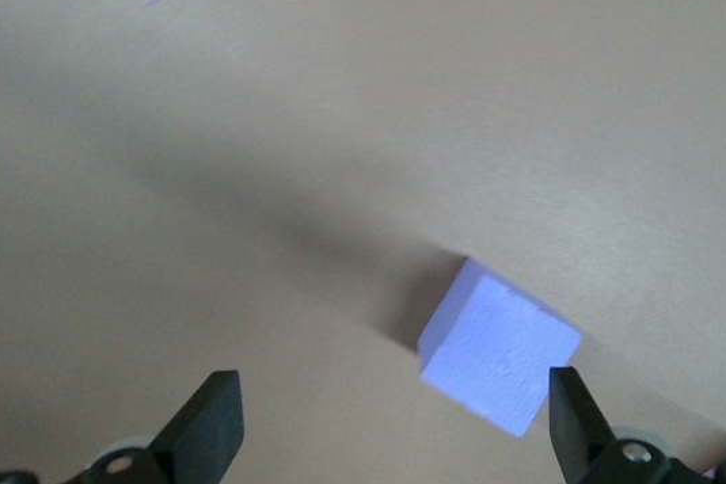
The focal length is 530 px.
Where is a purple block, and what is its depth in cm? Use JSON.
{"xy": [491, 340], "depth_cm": 25.5}
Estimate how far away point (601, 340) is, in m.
0.315
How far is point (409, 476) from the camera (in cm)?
31.0
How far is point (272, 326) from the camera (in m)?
0.308
